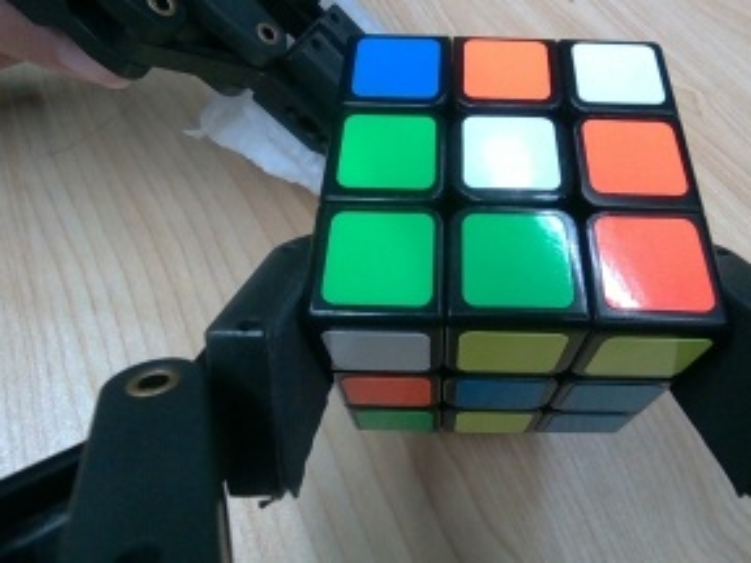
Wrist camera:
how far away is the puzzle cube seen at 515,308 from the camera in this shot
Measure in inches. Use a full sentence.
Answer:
Relative to the camera, the puzzle cube seen at 515,308 sits at a depth of 2.6 inches.
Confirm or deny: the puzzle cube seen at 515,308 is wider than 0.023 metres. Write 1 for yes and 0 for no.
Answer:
1
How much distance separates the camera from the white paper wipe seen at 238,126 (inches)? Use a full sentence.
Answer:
The white paper wipe seen at 238,126 appears at a camera distance of 5.9 inches.
